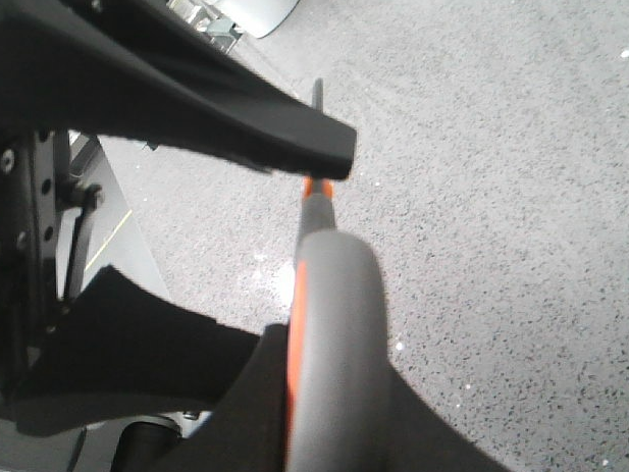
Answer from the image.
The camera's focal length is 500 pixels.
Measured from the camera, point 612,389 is 26.7 centimeters away.
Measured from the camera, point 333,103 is 64.7 centimeters away.
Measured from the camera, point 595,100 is 36.8 centimeters away.
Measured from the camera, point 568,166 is 35.5 centimeters away.
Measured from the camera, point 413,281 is 39.6 centimeters away.
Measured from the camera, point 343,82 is 66.0 centimeters away.
